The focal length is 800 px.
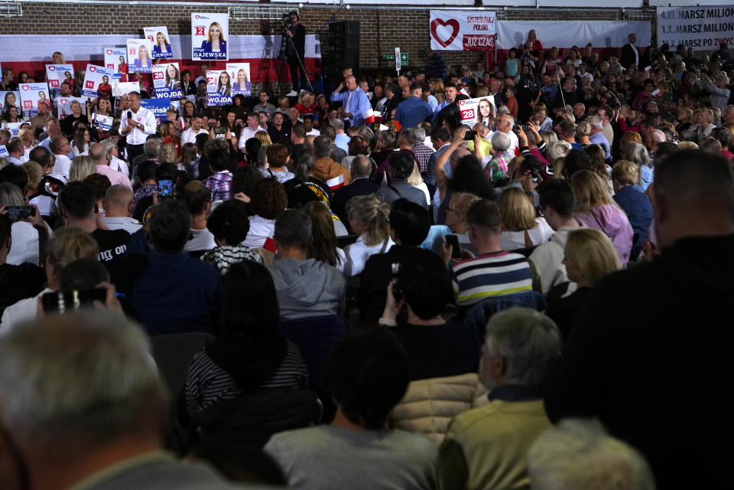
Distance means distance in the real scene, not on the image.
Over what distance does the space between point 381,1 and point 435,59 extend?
10.1 ft

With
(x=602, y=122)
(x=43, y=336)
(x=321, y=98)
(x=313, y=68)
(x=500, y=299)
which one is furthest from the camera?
(x=313, y=68)

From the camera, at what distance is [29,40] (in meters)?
16.8

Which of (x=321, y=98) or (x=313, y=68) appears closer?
(x=321, y=98)

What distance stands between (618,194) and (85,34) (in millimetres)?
14163

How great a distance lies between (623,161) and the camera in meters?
6.71

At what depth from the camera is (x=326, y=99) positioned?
18.8 meters

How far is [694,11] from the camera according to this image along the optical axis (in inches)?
912

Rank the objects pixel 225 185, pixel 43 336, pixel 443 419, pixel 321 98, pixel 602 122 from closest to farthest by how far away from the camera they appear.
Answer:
pixel 43 336
pixel 443 419
pixel 225 185
pixel 602 122
pixel 321 98

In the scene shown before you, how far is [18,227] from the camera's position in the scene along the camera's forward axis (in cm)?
555

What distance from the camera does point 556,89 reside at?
17766 millimetres

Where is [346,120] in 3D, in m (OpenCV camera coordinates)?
(-0.38, -2.33, 14.97)

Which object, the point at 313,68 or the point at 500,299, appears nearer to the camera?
the point at 500,299

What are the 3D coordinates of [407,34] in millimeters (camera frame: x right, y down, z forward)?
(1054, -5530, 20938)

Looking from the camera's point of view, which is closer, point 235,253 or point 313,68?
point 235,253

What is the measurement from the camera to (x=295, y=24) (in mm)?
18734

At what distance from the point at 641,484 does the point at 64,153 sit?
959 centimetres

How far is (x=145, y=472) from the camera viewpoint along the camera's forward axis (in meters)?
1.13

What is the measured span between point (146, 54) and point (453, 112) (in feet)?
29.4

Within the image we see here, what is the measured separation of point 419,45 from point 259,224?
16273 mm

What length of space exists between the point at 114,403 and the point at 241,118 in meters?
15.5

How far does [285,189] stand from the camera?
6.72m

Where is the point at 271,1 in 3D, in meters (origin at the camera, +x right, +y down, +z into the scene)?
(-2.31, -5.90, 19.38)
